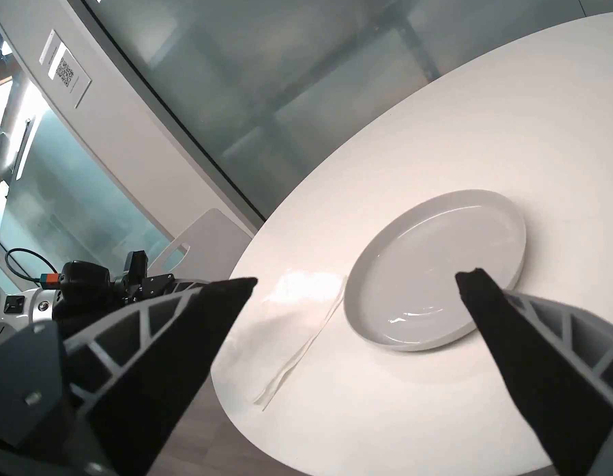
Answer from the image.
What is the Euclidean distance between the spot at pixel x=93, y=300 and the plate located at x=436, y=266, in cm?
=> Between the spot at pixel x=93, y=300 and the plate located at x=436, y=266, the distance is 31.4 cm.
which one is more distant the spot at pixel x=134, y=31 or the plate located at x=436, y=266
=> Between the plate located at x=436, y=266 and the spot at pixel x=134, y=31, the one that lies farther from the camera is the spot at pixel x=134, y=31.
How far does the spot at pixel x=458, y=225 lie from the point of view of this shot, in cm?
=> The camera sees the spot at pixel x=458, y=225 at a depth of 31.9 cm.
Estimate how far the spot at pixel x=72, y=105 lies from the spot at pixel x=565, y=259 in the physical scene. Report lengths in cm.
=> The 3D distance between the spot at pixel x=565, y=259 and the spot at pixel x=72, y=105 comes to 178.5 cm.
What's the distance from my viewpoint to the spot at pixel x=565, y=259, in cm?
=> The image puts the spot at pixel x=565, y=259 at a depth of 21.3 cm.
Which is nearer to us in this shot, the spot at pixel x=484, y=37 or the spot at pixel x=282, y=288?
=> Measured from the camera, the closer of the spot at pixel x=484, y=37 and the spot at pixel x=282, y=288 is the spot at pixel x=282, y=288.
